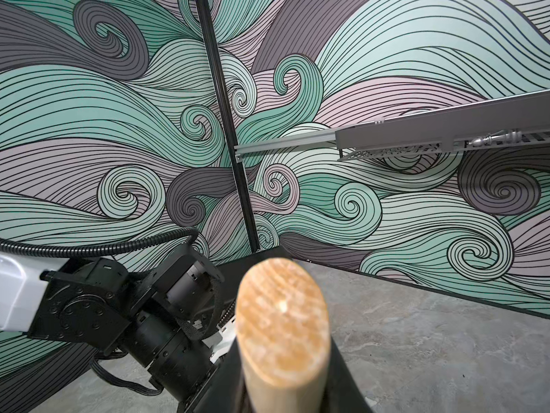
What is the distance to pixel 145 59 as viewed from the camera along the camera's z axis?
66.8cm

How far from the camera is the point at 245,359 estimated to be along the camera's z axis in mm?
63

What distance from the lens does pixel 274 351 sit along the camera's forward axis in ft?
0.207

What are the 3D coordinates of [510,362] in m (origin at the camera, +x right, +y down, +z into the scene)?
(0.403, 0.250, 0.388)

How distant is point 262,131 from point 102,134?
45.5 cm

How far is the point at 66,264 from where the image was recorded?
245 mm

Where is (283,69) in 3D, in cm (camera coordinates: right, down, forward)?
(2.6, -38.0, 68.4)

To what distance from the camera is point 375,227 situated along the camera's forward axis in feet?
2.149

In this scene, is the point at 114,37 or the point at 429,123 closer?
the point at 429,123

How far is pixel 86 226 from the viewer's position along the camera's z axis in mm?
584

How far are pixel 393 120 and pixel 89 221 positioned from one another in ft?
2.369

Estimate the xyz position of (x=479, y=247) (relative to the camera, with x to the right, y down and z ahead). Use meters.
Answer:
(0.462, 0.086, 0.512)

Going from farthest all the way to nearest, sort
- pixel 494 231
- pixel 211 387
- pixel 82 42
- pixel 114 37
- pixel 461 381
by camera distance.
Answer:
pixel 114 37 > pixel 82 42 > pixel 494 231 > pixel 461 381 > pixel 211 387

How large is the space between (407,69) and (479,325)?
1.694 ft

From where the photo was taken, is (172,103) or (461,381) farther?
(172,103)

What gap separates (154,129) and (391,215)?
0.716 metres

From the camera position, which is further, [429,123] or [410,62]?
[410,62]

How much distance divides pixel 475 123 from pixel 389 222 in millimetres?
323

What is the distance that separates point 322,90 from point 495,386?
66.0 centimetres

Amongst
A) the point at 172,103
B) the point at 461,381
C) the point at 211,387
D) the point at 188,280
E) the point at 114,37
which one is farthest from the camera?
the point at 172,103

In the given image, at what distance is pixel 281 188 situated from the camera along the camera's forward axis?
841mm

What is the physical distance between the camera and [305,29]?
23.92 inches

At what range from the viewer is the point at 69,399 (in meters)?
0.481
